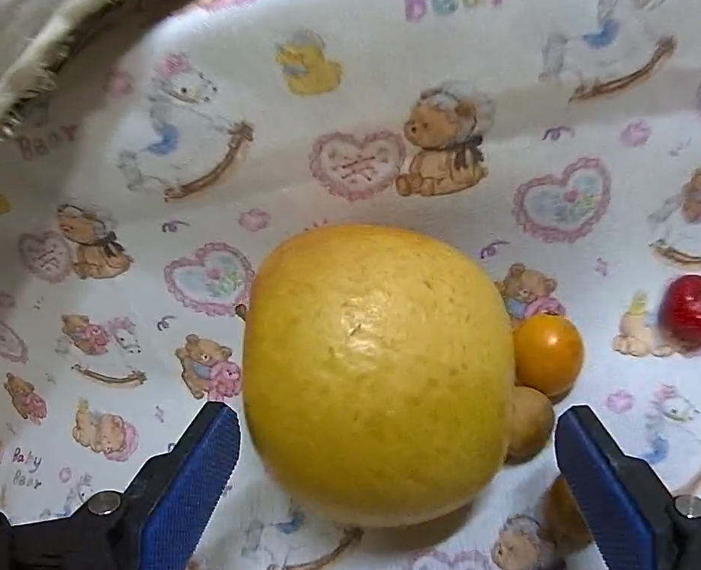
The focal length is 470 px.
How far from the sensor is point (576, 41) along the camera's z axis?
0.345ft

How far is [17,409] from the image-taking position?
21.6 cm

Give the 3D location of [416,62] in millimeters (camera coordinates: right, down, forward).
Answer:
(17, -60, 113)

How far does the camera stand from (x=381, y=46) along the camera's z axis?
0.361ft

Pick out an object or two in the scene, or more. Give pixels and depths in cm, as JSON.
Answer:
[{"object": "large yellow pear", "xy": [377, 372], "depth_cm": 9.4}, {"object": "red cherry tomato", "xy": [689, 307], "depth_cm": 13.8}, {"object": "small orange fruit", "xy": [548, 353], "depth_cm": 14.3}]

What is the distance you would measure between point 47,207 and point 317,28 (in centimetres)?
11.6

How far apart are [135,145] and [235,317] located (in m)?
0.078

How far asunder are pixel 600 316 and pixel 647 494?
0.109m

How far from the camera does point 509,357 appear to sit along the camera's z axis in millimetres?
111

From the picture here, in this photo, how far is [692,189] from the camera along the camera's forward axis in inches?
5.34

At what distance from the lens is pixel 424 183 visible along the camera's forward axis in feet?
0.462

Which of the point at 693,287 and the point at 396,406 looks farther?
the point at 693,287

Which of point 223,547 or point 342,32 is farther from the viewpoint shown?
point 223,547

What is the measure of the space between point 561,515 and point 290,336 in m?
0.098

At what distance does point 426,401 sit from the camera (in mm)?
94

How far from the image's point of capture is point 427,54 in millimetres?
111

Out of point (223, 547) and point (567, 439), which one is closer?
point (567, 439)

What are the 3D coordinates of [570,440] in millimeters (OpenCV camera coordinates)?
(52, 38, 98)
